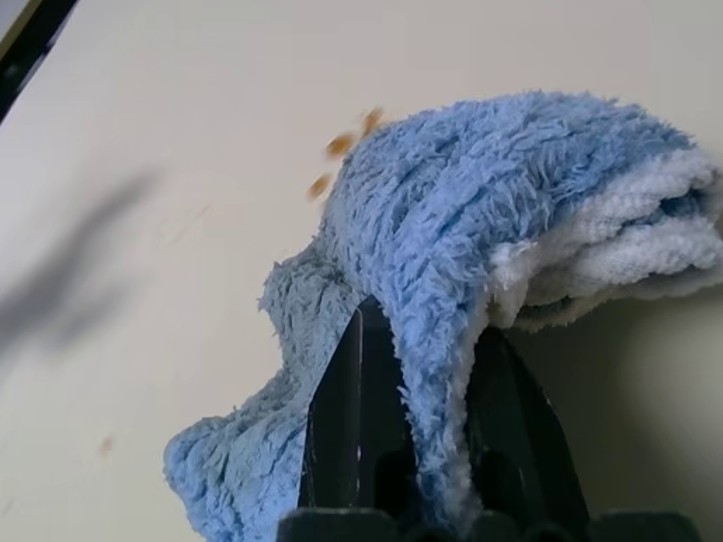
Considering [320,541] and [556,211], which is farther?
[556,211]

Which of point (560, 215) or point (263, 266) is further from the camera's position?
point (263, 266)

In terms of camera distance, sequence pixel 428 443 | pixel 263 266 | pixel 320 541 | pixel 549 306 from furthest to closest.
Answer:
1. pixel 263 266
2. pixel 549 306
3. pixel 428 443
4. pixel 320 541

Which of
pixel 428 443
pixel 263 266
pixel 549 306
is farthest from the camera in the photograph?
pixel 263 266

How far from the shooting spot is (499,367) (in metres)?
0.096

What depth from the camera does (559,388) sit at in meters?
0.136

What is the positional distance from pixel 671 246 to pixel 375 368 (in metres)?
0.059

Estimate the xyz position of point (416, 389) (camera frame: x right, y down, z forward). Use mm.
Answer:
(9, 19, 90)

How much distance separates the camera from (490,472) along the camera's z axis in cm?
8.1

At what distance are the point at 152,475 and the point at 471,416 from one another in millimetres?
184

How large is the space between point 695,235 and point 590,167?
2.3 centimetres

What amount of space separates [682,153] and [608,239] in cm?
2.0

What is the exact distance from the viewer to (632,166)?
10.3 cm

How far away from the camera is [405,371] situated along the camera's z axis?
94mm

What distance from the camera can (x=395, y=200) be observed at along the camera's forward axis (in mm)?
116

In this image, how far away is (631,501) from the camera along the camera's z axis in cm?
11.5

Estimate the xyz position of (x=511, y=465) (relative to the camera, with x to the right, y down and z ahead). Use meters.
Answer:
(0.021, 0.027, 0.077)

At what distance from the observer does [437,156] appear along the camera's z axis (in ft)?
0.386

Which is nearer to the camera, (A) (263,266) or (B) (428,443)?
(B) (428,443)

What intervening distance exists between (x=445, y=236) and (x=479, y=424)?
0.034 m

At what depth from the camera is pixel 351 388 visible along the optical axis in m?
0.092

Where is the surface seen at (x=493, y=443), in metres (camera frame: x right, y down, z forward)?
(0.019, 0.025, 0.080)
